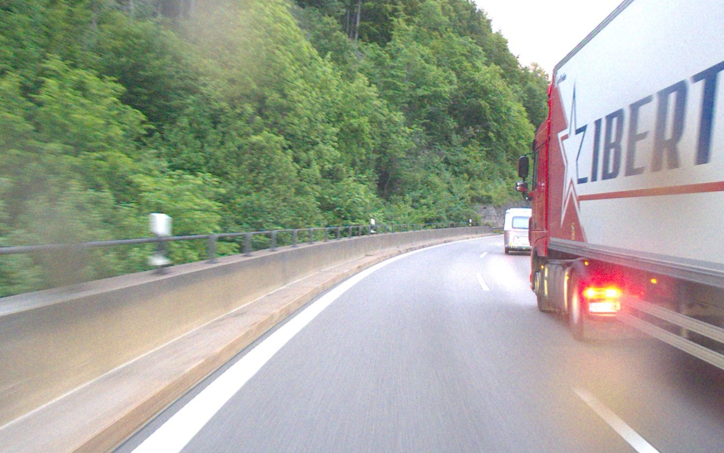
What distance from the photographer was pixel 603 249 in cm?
1006

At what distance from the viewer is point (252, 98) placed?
6625 centimetres

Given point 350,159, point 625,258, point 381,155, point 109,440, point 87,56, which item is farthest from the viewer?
point 381,155

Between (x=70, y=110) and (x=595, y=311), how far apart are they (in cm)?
3436

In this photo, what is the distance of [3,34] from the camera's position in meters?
46.7

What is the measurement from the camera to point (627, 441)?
6.09 meters

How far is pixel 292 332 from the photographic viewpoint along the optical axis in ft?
37.1

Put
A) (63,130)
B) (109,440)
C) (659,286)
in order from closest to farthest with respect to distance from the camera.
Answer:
(109,440) → (659,286) → (63,130)

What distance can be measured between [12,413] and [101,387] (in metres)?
1.24

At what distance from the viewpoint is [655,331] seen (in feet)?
26.8

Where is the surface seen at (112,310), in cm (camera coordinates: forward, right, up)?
(745, -223, -71)

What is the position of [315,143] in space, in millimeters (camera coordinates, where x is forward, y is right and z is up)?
(65243, -3629, 6212)

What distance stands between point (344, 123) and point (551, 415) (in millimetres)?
61630

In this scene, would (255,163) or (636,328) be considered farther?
(255,163)

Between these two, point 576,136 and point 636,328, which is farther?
point 576,136

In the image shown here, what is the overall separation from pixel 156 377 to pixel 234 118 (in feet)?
173

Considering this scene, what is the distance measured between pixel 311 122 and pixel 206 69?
10.8 meters

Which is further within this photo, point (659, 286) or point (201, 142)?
point (201, 142)

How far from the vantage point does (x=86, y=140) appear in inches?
1533

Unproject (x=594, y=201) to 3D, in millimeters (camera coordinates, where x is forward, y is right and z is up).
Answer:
(10512, 2986, 310)

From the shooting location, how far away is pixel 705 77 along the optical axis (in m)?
6.71

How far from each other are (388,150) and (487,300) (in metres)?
56.5

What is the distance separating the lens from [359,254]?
30.1 m
